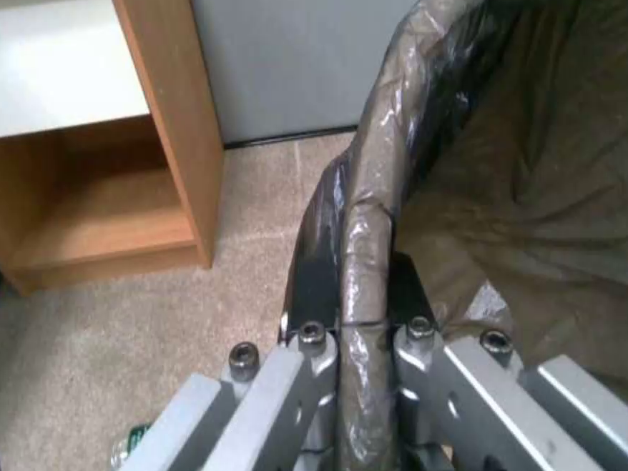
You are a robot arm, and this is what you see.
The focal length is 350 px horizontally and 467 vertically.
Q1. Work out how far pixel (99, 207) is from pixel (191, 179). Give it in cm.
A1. about 26 cm

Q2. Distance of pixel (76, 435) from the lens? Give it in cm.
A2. about 58 cm

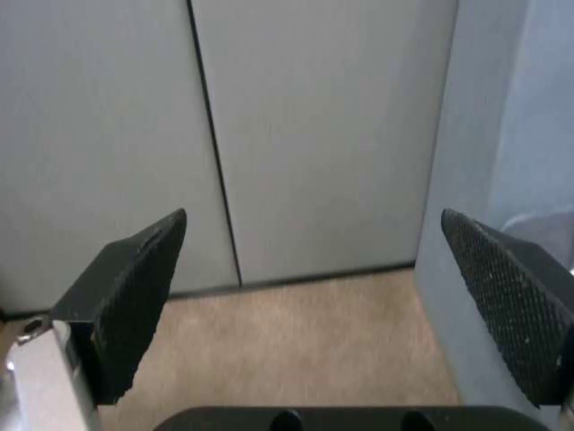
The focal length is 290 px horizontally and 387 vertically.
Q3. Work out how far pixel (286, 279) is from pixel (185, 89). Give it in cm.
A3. about 38 cm

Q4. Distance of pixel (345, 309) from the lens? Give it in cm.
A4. about 63 cm

